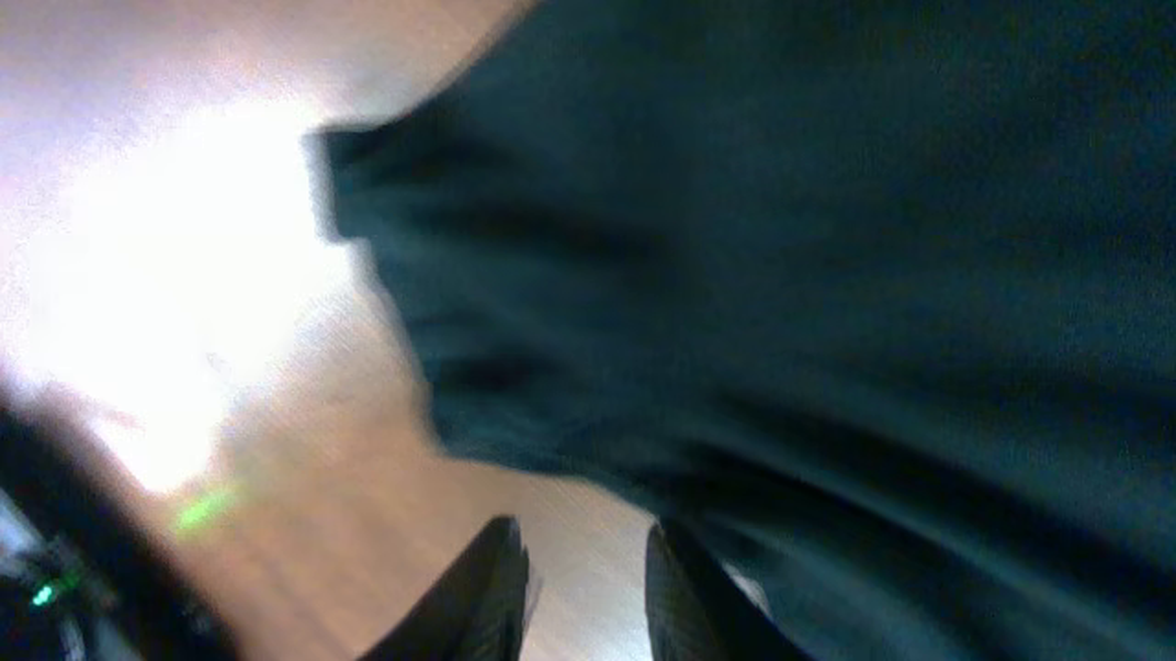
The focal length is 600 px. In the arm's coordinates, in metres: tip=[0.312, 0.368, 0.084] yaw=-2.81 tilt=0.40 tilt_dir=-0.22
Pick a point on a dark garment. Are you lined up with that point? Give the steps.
Dark garment: pixel (768, 228)
Where the gripper would land: (689, 379)
Gap right in the image ≈ 0.020 m
Gap up in the image ≈ 0.046 m
Image right, in the arm's axes = (cos(yaw), sin(yaw)) = (cos(-2.81), sin(-2.81)) = (-0.946, -0.326)
Image up, in the arm's axes = (-sin(yaw), cos(yaw)) = (0.326, -0.946)
Move = gap right × image right + gap up × image up = 0.020 × (-0.946, -0.326) + 0.046 × (0.326, -0.946) = (-0.004, -0.050) m
Target = tip + move = (0.312, 0.368) + (-0.004, -0.050) = (0.308, 0.318) m
Distance to move = √((-0.004)² + (-0.050)²) = 0.050 m
Lined up (within 0.02 m)? 0.050 ≥ 0.02, so no
